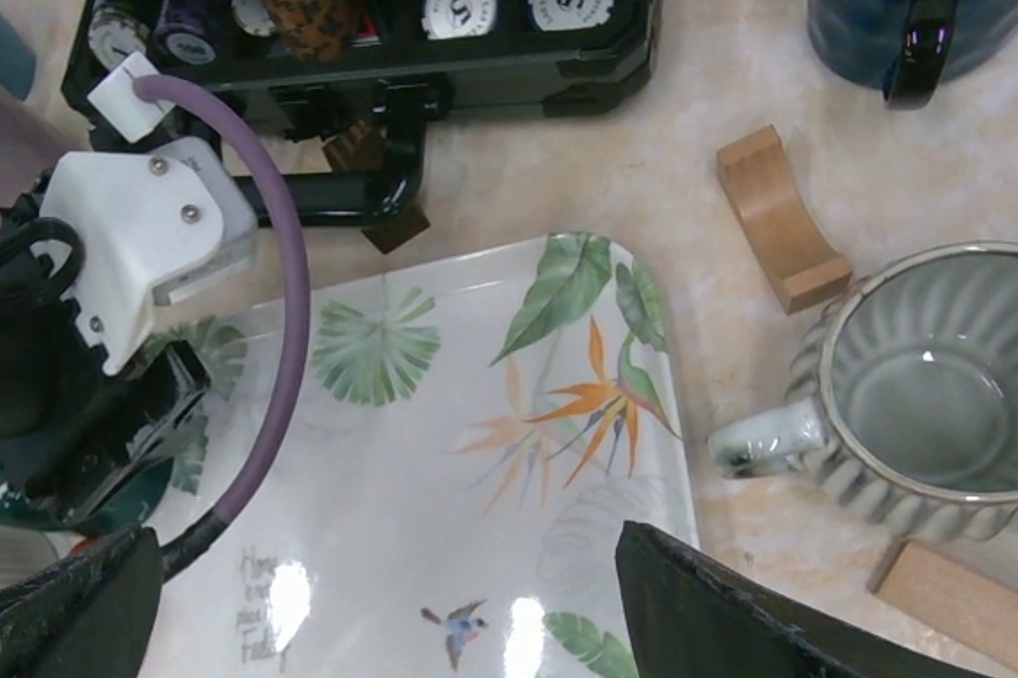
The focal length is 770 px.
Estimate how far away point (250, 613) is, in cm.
39.4
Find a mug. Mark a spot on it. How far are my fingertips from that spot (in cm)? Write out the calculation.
Where the fingertips would meet: pixel (387, 537), depth ~ 14.9 cm
Mug: pixel (960, 417), depth ~ 29.9 cm
Forward = object depth - fingertip depth = 29.9 - 14.9 = 15.0 cm
Right of the fingertips ~ 22.1 cm
Down from the fingertips ~ -2.6 cm
Total distance = sqrt(forward**2 + right**2 + down**2) = sqrt(15.0**2 + 22.1**2 + (-2.6)**2) = 26.8 cm
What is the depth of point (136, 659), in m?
0.134
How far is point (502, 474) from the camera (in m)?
0.361
